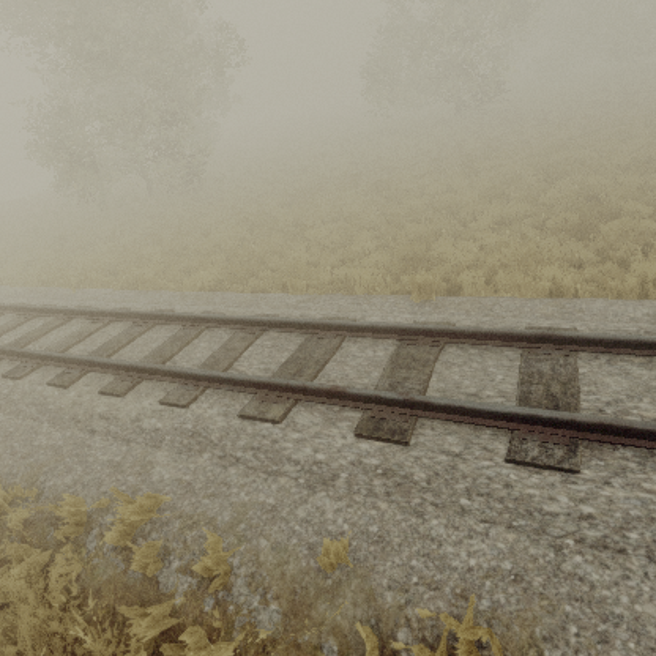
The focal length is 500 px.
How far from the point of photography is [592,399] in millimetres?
5238

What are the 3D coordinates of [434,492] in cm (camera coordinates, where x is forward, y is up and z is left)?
(450, -139, -88)

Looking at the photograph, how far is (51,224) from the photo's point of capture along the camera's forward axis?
69.5ft

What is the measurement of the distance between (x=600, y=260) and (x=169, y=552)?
29.4 ft

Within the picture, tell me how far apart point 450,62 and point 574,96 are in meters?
8.72

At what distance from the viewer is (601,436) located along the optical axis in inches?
183

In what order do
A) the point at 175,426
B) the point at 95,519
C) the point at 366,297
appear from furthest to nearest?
1. the point at 366,297
2. the point at 175,426
3. the point at 95,519

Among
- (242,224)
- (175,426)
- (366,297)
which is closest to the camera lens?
(175,426)

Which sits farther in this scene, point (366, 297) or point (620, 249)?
point (620, 249)

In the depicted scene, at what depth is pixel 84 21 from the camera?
17.2m

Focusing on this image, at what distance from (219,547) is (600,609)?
2.78 metres

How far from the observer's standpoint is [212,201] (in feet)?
69.0

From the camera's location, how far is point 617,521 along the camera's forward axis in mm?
4042

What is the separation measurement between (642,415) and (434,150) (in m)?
19.3

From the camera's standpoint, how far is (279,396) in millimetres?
5836

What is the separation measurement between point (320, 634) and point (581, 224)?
384 inches

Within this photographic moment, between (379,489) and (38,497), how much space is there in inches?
144

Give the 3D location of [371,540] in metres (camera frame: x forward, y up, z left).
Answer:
(4.22, -1.70, -0.32)

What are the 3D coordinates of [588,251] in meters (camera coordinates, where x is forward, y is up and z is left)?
(9.56, 1.40, -4.62)

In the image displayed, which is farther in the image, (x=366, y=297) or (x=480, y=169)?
(x=480, y=169)

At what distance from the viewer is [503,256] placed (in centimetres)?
932

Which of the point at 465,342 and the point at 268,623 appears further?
the point at 465,342

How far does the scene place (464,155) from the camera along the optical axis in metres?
19.9
